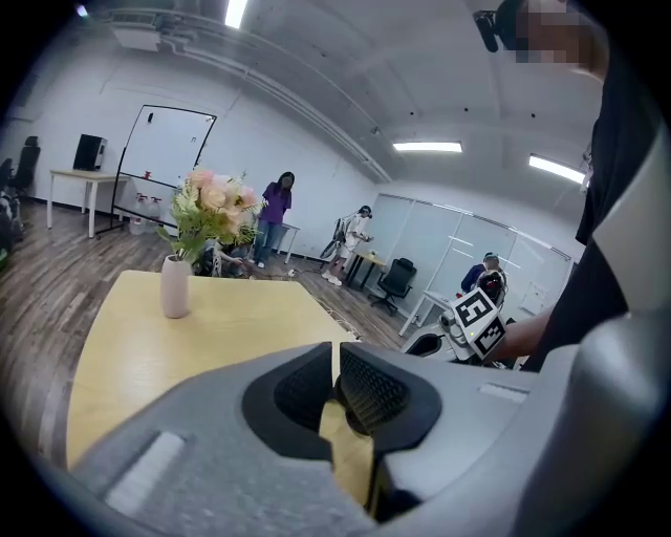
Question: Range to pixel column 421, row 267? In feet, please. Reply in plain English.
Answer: The camera is 9.8 feet from pixel column 421, row 267.

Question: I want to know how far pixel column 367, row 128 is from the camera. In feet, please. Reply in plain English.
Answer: 9.3 feet from the camera.

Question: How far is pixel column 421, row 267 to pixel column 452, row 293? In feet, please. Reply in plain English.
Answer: Roughly 2.5 feet.

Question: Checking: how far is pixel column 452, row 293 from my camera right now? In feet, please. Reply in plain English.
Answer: Pixel column 452, row 293 sits about 8.2 feet away.

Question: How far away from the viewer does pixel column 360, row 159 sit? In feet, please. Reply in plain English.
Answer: Roughly 10.9 feet.

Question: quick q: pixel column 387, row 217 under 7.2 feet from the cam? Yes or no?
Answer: no

